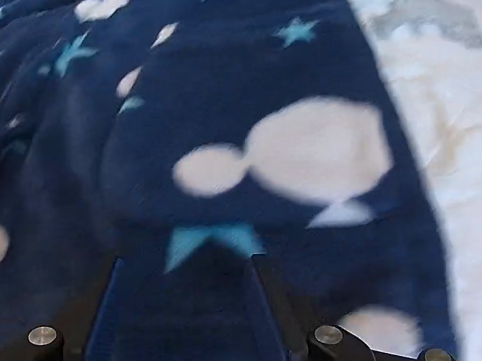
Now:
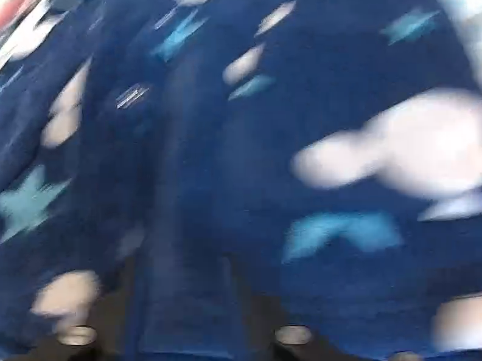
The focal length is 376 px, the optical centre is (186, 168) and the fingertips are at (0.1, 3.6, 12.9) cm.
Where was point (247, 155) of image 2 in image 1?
[128, 167]
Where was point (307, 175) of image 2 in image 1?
[186, 183]
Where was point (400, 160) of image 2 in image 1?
[286, 164]
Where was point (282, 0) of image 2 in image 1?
[180, 13]
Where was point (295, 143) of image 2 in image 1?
[176, 152]
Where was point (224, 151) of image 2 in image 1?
[107, 165]
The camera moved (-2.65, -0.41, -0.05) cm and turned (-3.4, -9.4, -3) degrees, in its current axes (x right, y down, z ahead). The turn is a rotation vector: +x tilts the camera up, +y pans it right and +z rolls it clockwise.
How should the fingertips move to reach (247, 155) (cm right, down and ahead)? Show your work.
Match in image 1: (128, 167)
Lens distortion: small
Without the rotation = (128, 167) rotated by (3.4, 9.4, 3) degrees = (191, 143)
Shift in x = 191 - 247 = -56 px
Pixels from centre = 191 - 186 = 5 px
Depth = (focal length × move right - pixels from centre × move ahead) / shift = (376 × (-2.65) - 5 × (-0.05)) / (-56) = (-996.4 - (-0.25)) / (-56) = -996.15 / (-56) = 17.8 cm
Right of the camera = (x - centre x) × depth / focal length = (247 - 186) × 17.8 / 376 = 2.9 cm
Down from the camera = (y - centre y) × depth / focal length = (155 - 168) × 17.8 / 376 = -0.6 cm
Offset = (right, down, depth) - fingertips = (2.9, -0.6, 17.8) - (0.1, 3.6, 12.9) = (2.8, -4.2, 4.9) cm
Between the fingers? no
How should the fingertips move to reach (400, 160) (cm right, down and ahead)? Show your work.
Match in image 1: (286, 164)
Lens distortion: too large to triangulate
Depth by eye ≈ 13.8 cm
Right of the camera ≈ 8.9 cm
Down from the camera ≈ -0.3 cm
Offset = (right, down, depth) - fingertips = (8.9, -0.3, 13.8) - (0.1, 3.6, 12.9) = (8.8, -3.9, 0.9) cm
Between the fingers? no
